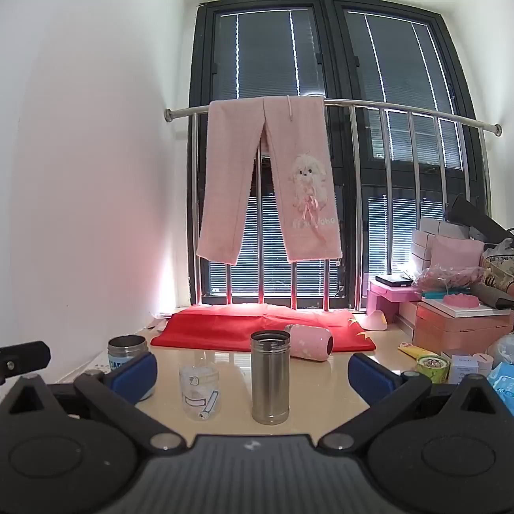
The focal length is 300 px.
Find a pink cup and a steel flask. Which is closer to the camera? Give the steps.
Pink cup: at (310, 342), depth ≈ 69.1 cm
Steel flask: at (271, 377), depth ≈ 43.4 cm
Compare the depths: 43.4 < 69.1
Closer: steel flask
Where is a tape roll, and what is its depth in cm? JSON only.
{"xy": [432, 367], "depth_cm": 51.3}
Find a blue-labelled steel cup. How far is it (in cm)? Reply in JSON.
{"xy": [126, 349], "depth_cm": 47.9}
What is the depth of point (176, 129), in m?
1.158
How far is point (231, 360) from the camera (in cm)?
72.5
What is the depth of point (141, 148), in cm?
90.0
